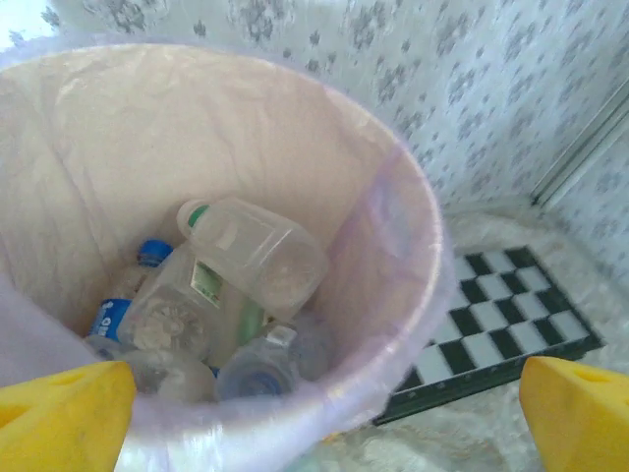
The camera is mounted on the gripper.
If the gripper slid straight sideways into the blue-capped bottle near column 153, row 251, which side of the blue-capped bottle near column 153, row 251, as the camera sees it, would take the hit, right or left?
right
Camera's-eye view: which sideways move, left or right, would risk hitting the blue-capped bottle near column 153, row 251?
left
